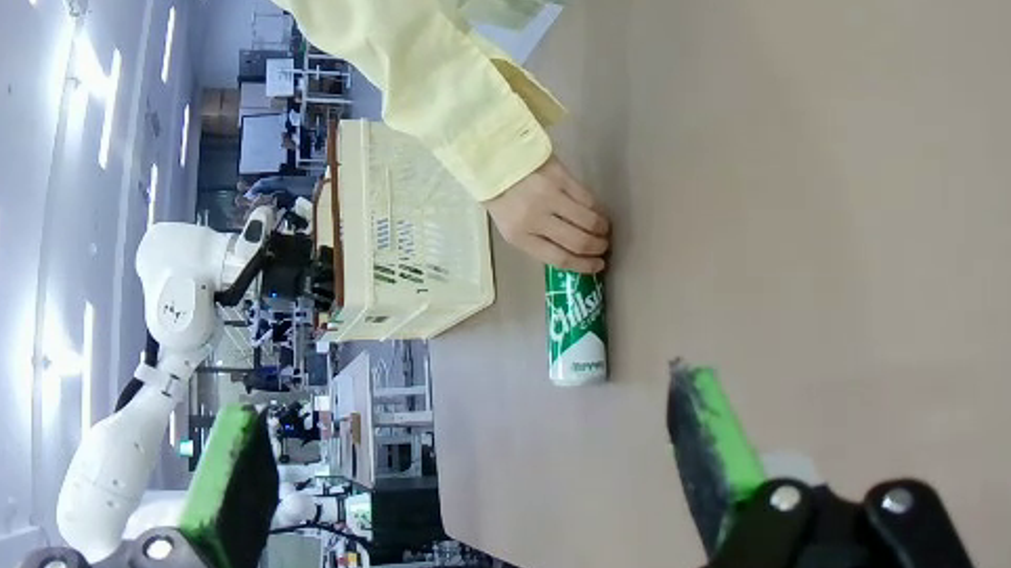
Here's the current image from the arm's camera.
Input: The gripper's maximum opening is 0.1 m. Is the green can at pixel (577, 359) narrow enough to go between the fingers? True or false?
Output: True
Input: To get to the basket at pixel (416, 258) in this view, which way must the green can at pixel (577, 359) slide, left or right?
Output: left
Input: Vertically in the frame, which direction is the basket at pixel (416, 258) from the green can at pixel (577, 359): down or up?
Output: up
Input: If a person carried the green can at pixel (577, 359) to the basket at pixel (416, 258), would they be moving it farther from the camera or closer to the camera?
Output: farther
